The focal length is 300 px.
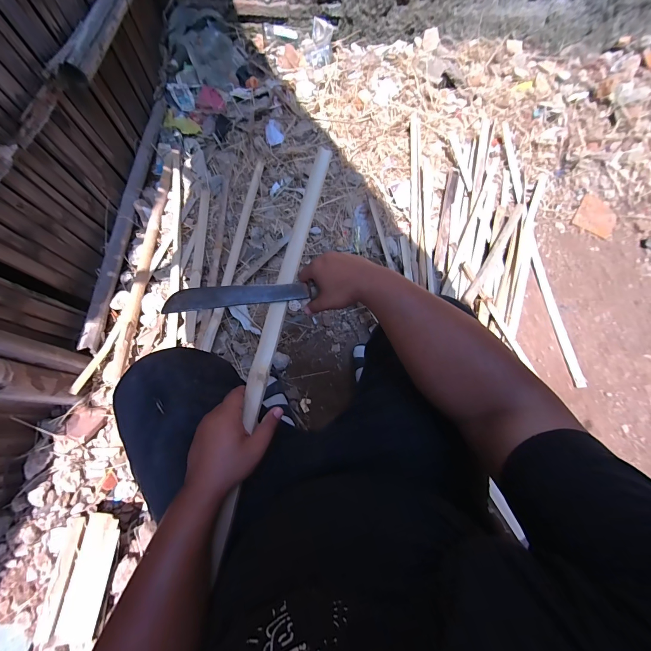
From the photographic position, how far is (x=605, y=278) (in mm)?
949

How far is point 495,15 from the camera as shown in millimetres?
1234

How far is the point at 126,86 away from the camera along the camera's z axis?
3.185 feet

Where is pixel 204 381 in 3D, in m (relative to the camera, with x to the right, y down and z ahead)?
(-0.181, 0.083, 0.444)

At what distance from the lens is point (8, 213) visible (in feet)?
2.036

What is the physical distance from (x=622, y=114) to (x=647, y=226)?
498mm

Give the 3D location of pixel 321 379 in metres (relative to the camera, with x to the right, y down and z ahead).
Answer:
(-0.011, 0.152, 0.843)

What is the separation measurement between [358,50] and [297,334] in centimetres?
123.6

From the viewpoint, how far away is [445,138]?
3.486 feet

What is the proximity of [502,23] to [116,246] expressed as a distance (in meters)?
1.749

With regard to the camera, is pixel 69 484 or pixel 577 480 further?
pixel 69 484

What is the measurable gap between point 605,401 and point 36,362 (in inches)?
54.63

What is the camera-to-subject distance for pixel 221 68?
116.4 cm

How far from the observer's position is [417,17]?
4.023 feet

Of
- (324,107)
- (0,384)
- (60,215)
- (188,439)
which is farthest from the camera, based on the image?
(324,107)

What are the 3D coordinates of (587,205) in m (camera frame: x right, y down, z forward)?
(0.929, -0.424, 1.061)

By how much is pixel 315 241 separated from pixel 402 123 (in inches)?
22.93

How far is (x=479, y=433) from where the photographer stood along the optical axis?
32.2 cm

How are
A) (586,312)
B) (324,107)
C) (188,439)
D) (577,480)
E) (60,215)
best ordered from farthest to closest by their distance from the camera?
(324,107) > (586,312) > (60,215) > (188,439) > (577,480)

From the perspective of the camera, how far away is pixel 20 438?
0.674 m

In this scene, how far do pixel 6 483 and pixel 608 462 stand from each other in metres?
1.039

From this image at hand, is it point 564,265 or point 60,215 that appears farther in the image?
point 564,265

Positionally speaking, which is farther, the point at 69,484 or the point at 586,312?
the point at 586,312
